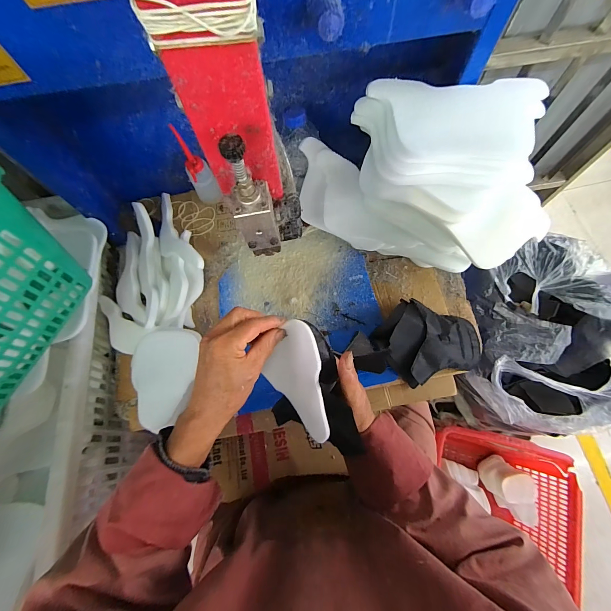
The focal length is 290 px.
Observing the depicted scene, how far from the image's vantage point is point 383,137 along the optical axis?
0.43 meters

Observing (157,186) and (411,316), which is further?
(157,186)

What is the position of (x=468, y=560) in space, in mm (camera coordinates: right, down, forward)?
(171, 268, 308)

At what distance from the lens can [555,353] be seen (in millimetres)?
606

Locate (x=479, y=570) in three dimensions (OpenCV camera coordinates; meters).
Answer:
(0.178, 0.271, 0.300)

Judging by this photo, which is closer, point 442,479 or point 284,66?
point 442,479

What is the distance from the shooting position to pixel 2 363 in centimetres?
34.9

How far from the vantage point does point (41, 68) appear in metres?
0.32

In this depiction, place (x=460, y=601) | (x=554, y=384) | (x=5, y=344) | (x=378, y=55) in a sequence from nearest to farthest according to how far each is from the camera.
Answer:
1. (x=460, y=601)
2. (x=5, y=344)
3. (x=378, y=55)
4. (x=554, y=384)

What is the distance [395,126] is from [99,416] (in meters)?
0.69

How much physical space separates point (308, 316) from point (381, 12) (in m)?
0.42

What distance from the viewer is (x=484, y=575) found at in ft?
0.97

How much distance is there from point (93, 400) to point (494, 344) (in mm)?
797

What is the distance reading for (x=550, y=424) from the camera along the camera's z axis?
0.60 m

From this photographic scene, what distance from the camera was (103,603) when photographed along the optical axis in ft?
0.87

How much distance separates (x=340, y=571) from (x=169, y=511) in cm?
18.2

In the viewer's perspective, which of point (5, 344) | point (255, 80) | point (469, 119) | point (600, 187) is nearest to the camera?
point (255, 80)

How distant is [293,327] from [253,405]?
9.37 inches

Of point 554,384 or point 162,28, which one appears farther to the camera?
point 554,384

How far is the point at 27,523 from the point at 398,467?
1.662 ft

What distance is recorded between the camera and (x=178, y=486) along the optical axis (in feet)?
0.94

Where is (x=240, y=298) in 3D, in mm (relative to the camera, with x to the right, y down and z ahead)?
(-126, -15, 572)

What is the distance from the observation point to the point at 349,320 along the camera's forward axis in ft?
1.80
